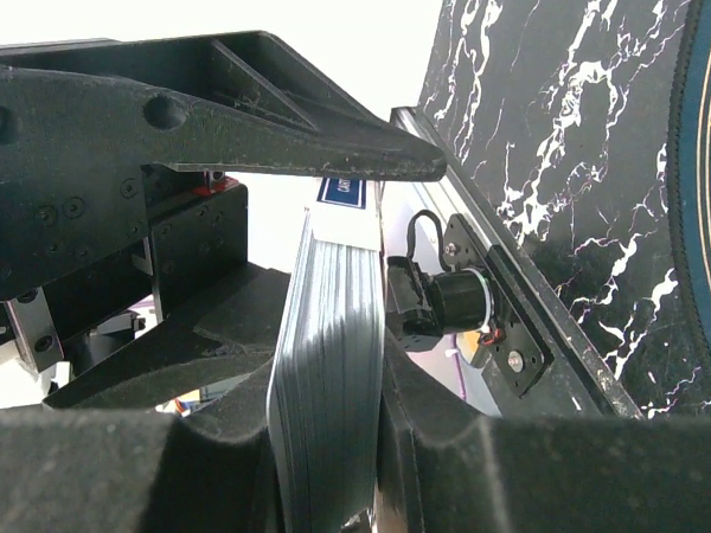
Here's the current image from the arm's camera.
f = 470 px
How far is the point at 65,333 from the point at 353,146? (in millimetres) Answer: Roughly 116 mm.
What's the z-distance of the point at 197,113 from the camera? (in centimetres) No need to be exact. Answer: Roughly 11 cm.
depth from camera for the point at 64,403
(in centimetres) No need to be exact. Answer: Roughly 14 cm.
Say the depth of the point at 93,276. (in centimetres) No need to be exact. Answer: Roughly 16 cm.
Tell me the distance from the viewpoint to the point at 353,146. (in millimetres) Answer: Roughly 129 mm.
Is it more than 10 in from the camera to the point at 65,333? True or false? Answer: False.
